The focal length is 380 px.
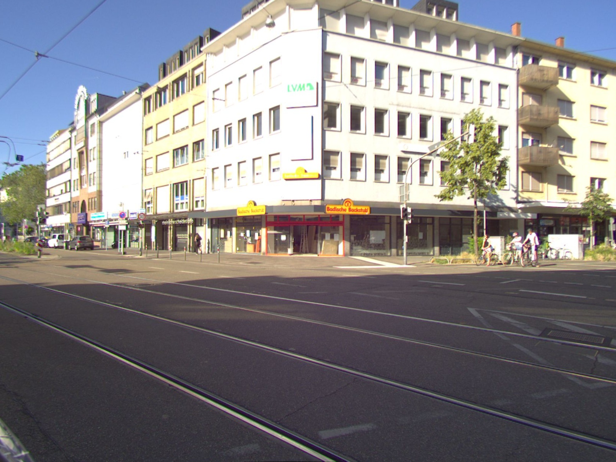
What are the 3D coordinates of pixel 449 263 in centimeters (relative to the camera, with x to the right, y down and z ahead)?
(802, 182, 2208)

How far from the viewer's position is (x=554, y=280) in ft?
44.2

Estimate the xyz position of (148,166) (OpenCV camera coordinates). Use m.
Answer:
(-16.80, -6.64, 39.88)

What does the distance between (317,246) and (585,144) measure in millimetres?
24896

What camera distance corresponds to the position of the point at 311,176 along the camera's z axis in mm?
23957

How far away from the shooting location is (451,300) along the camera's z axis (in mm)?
8913

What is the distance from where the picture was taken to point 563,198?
2858 cm

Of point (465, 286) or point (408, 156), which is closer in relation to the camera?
point (465, 286)

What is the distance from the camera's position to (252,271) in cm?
1720

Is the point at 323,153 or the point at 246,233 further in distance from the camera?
the point at 246,233

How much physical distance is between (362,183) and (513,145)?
1371 cm

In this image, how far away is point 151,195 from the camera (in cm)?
3911

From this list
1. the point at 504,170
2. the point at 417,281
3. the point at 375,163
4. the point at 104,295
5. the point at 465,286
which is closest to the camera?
the point at 104,295

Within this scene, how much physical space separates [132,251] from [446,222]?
30.0 metres

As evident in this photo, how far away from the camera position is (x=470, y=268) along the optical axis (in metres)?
19.6

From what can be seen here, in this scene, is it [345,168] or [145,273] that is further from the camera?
[345,168]

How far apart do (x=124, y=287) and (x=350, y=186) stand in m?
16.7

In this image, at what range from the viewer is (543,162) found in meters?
29.9

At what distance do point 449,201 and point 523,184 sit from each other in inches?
419

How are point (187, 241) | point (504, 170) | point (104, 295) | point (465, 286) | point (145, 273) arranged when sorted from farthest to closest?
1. point (187, 241)
2. point (504, 170)
3. point (145, 273)
4. point (465, 286)
5. point (104, 295)

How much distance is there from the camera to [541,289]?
11039 millimetres

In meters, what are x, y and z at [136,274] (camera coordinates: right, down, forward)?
(-6.65, 1.64, 14.69)

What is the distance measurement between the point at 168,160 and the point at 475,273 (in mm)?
29914
